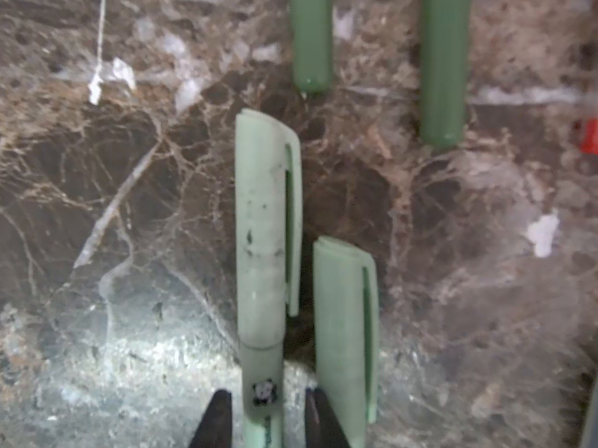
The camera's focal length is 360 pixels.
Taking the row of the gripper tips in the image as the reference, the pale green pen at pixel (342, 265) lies above it.
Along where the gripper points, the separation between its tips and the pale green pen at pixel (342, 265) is 0.8 cm.
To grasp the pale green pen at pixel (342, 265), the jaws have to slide right.
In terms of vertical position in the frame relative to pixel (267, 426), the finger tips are further up.
